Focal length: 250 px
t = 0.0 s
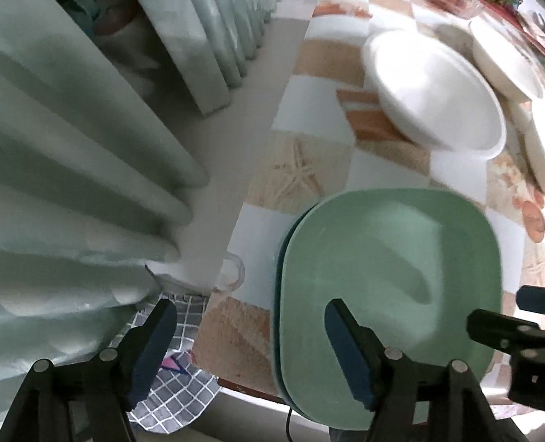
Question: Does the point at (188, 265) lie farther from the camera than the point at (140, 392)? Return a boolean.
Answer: true

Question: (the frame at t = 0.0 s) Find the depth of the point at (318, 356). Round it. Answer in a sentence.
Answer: The camera is separated from the point at (318, 356) by 14cm.

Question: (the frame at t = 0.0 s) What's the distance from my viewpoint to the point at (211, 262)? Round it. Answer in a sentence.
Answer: The point at (211, 262) is at a depth of 74cm.

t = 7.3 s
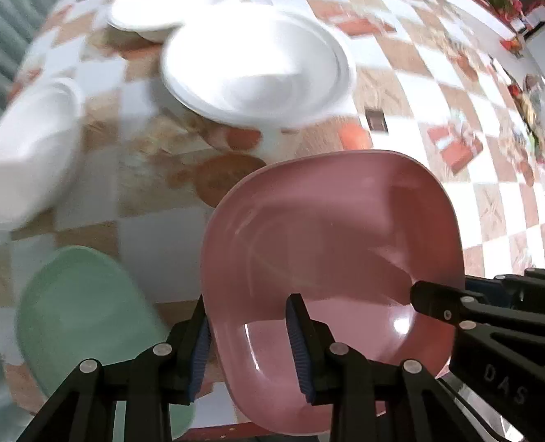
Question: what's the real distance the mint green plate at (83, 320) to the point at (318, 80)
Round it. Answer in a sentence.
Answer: distance from the mint green plate at (83, 320) to the point at (318, 80) is roughly 26cm

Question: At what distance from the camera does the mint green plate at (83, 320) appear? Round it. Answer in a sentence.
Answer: The distance from the camera to the mint green plate at (83, 320) comes out to 14cm.

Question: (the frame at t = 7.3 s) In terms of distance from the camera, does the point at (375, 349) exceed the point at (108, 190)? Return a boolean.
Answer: false

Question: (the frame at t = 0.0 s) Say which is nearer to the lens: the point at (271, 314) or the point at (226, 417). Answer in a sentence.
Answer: Checking the point at (271, 314) against the point at (226, 417), the one with less depth is the point at (271, 314).

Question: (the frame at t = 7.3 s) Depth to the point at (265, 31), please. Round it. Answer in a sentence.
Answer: The point at (265, 31) is at a depth of 18cm.

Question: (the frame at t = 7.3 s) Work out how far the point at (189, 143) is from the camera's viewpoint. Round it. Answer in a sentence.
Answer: Looking through the camera, the point at (189, 143) is about 17cm away.

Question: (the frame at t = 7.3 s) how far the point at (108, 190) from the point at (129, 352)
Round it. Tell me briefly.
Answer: Straight-line distance, the point at (108, 190) to the point at (129, 352): 12cm.

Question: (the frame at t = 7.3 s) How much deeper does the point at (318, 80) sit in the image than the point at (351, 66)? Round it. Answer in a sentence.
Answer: The point at (318, 80) is farther from the camera than the point at (351, 66) by 3cm.

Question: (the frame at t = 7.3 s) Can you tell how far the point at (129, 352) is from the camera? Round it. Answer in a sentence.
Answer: The distance between the lens and the point at (129, 352) is 14cm.

